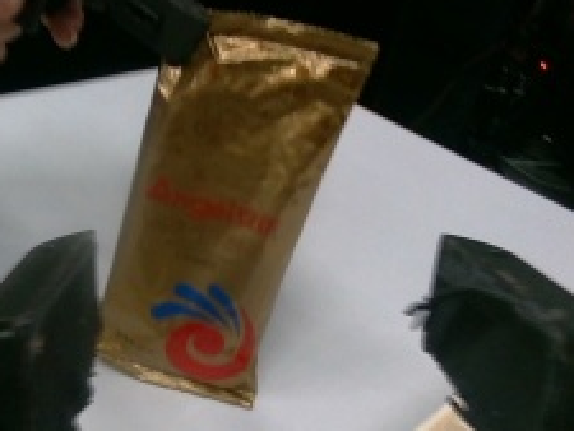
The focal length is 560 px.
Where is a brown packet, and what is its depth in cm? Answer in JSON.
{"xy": [251, 105], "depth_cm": 23.5}
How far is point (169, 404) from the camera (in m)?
0.299
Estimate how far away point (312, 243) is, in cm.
42.8
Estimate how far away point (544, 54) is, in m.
1.921
